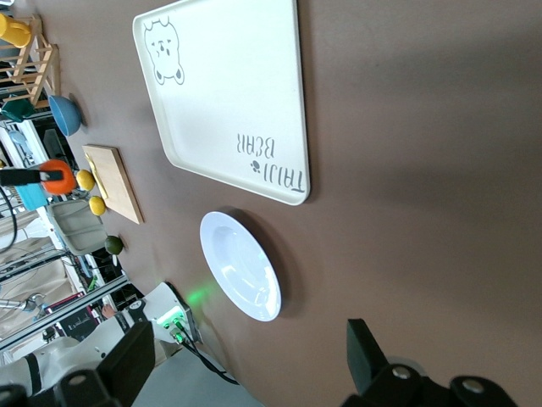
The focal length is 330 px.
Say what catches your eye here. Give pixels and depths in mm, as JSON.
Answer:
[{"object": "plate", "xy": [241, 265], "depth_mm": 621}]

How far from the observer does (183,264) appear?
902 millimetres

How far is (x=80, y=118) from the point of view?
1079 mm

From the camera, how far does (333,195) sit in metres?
0.397

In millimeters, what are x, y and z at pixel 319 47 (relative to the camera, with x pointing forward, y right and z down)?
(332, 47, -159)

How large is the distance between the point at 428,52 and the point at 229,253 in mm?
478

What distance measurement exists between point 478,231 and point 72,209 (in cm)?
246.6

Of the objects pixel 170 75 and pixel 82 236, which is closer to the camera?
pixel 170 75

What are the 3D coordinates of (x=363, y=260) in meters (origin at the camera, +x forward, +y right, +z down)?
(0.402, 0.111, 0.069)

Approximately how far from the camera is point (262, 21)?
0.367 m

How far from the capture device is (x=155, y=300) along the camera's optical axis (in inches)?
40.25

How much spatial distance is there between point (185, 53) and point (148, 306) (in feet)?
2.576

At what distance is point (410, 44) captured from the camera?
0.269 metres

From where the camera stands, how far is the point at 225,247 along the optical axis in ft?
2.068

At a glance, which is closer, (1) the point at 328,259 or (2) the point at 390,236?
(2) the point at 390,236

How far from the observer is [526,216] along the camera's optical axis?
0.838 ft

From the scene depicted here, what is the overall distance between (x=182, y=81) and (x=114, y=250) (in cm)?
105.6

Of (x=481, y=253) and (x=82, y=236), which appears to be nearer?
(x=481, y=253)
